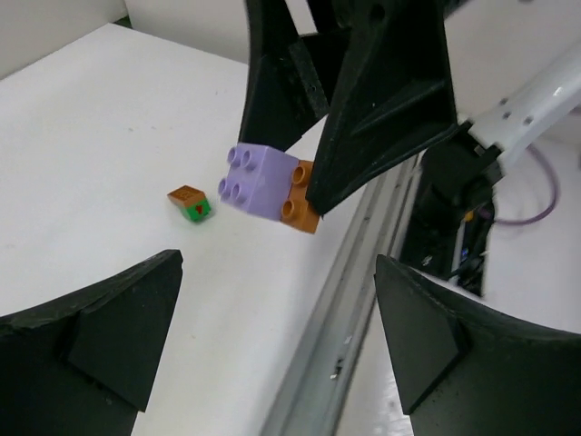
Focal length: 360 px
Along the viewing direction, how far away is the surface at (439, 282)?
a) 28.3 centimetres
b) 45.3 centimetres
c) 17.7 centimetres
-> b
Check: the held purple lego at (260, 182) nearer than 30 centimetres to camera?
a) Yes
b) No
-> a
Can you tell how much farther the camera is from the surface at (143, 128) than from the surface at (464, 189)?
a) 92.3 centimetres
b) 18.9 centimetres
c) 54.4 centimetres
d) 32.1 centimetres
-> b
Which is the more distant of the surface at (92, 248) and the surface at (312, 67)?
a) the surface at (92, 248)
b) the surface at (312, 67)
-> a
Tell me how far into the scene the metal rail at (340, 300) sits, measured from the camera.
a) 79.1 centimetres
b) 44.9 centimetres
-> b
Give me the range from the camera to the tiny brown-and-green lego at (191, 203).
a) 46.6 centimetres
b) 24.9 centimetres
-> a
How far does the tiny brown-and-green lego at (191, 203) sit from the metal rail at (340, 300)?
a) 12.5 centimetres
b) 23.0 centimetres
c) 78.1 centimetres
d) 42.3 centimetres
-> b
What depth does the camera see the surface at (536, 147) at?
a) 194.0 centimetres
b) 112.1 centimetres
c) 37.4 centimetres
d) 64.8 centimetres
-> d
